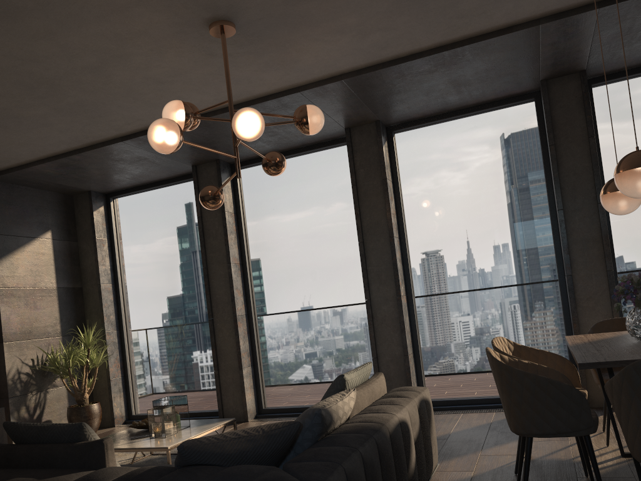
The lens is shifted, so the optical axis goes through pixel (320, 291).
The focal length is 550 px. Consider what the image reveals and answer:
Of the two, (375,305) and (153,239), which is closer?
(375,305)

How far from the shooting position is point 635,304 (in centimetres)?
298

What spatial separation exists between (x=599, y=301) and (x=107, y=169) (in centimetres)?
527

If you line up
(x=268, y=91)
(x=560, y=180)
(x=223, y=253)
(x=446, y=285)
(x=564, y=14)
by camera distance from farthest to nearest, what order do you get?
(x=223, y=253)
(x=446, y=285)
(x=560, y=180)
(x=268, y=91)
(x=564, y=14)

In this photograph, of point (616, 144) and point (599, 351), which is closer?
point (599, 351)

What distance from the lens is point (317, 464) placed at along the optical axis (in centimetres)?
201

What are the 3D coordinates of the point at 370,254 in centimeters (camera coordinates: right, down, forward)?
(52, -38, 571)

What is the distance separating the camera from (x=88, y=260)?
710cm

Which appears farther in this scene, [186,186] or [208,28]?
[186,186]

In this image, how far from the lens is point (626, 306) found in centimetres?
509

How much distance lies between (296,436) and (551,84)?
14.1ft

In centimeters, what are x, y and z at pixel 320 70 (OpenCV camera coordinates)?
(0, -177, 443)

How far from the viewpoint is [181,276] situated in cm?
689

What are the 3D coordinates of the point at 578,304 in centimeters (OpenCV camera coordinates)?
(233, 12, 499)

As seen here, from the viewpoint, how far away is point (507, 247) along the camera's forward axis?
17.9 feet

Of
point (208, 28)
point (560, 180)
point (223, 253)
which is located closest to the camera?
point (208, 28)

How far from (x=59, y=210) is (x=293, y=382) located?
367 cm

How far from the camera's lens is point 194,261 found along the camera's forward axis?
6821mm

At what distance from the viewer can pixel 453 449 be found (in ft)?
13.6

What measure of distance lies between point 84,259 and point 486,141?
16.7ft

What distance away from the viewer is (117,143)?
214 inches

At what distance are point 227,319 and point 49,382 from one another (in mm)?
2250

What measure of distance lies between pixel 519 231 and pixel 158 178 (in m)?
4.29
